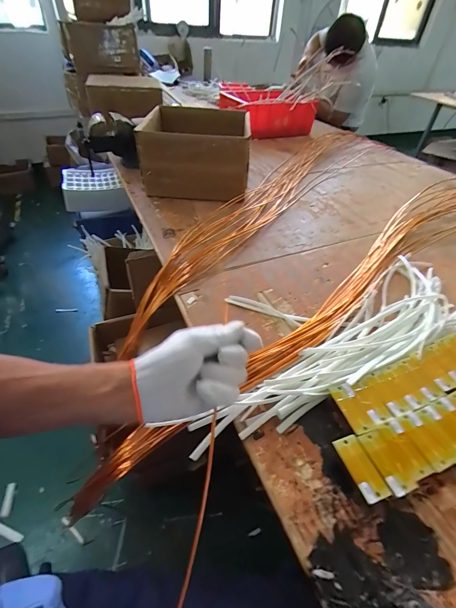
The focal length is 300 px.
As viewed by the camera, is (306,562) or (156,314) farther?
(156,314)

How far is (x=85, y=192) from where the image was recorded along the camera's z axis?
60.31 inches

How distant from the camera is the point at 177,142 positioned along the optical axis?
78.4 centimetres

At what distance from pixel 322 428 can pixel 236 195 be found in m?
0.70

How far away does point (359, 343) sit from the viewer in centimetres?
49.2

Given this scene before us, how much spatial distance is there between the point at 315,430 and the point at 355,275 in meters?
0.39

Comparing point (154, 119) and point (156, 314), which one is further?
point (154, 119)

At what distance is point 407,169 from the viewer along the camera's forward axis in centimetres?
123.1

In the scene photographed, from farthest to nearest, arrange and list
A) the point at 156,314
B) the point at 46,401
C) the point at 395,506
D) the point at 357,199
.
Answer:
1. the point at 357,199
2. the point at 156,314
3. the point at 395,506
4. the point at 46,401

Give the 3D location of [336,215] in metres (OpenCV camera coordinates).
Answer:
(0.334, -0.273, 0.913)

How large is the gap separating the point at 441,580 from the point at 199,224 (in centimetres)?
72.5

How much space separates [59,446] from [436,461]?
116.4cm

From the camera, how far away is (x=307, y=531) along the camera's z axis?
1.101ft

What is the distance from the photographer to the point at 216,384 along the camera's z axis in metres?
0.30

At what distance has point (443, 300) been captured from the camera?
22.78 inches

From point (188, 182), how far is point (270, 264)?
0.36 meters

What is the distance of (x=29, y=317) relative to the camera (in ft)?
5.23

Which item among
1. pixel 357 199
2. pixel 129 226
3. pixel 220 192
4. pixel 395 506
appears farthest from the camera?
pixel 129 226

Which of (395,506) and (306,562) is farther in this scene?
(395,506)

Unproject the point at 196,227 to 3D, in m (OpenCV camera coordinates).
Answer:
(-0.079, -0.189, 0.740)

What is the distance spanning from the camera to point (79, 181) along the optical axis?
160.5 cm

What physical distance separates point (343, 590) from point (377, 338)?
336mm

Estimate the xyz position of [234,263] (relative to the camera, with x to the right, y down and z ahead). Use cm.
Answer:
(1.5, -9.2, 68.5)
